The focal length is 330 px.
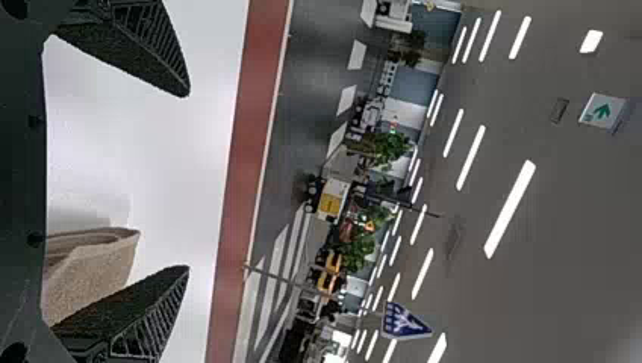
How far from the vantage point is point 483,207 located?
470.1cm

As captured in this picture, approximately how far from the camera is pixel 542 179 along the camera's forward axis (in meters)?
3.316

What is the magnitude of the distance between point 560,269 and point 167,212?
10.287 feet

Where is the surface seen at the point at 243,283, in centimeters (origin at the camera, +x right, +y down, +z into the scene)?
(-91.6, 121.5, 383.7)

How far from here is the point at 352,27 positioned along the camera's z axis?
18.338ft

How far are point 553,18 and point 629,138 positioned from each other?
1.039 metres

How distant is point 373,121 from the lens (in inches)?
365.21

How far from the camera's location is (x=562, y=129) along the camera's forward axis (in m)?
3.219

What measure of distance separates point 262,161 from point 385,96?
38.688 feet

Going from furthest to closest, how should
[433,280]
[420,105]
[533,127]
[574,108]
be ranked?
[420,105] → [433,280] → [533,127] → [574,108]

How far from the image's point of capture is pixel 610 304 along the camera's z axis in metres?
2.041

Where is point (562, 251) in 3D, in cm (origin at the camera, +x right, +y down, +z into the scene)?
(197.3, 58.7, 265.4)

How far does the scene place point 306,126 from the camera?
15.085 feet

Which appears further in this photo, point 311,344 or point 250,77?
point 311,344

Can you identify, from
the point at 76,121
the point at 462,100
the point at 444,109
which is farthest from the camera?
the point at 444,109

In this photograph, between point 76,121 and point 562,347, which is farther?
point 562,347

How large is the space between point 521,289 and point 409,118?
12348 mm

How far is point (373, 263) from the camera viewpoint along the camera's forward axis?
13.173 metres

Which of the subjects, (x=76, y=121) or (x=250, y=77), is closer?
(x=76, y=121)

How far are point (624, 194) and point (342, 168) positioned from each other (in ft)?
21.608

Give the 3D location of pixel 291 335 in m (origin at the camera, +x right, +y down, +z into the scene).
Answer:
(-0.771, 4.031, 8.486)

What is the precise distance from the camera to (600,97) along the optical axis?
2.384m

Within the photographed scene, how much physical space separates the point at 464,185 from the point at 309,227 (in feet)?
10.571
